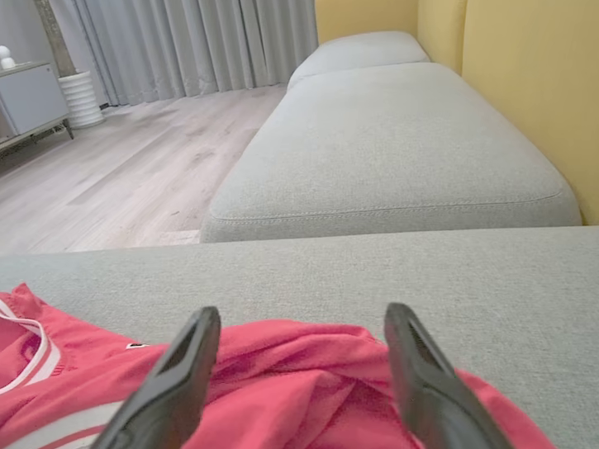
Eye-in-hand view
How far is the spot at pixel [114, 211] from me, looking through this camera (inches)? 63.8
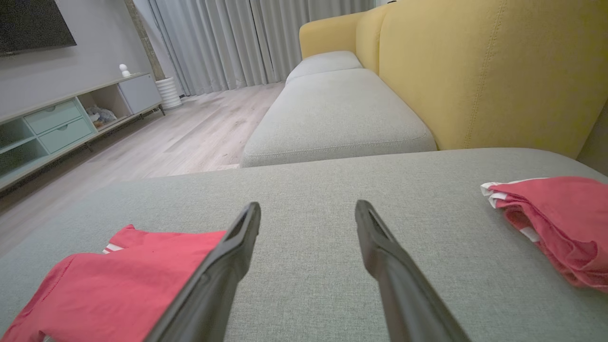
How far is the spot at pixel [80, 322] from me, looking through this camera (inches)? 8.1
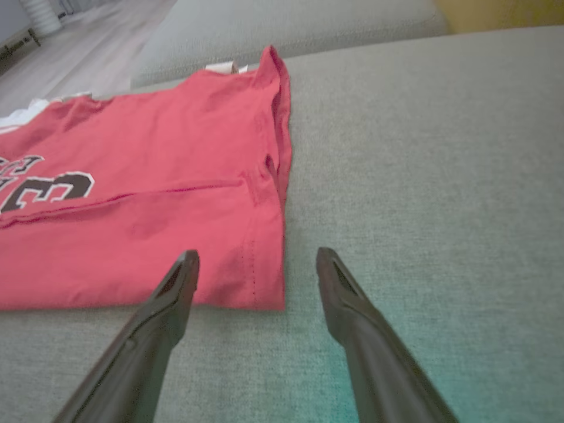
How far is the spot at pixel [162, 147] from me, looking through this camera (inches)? 8.6
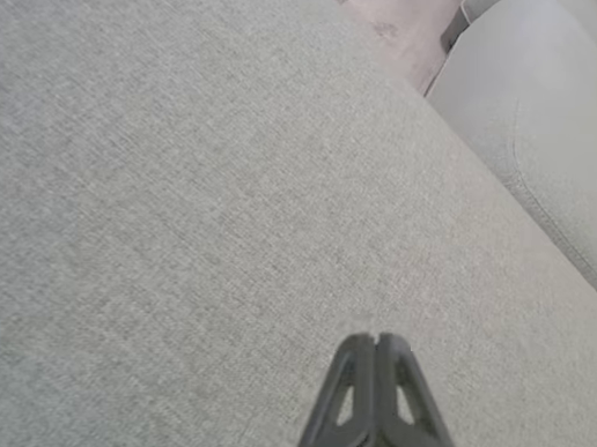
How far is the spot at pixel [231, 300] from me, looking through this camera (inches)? 7.3
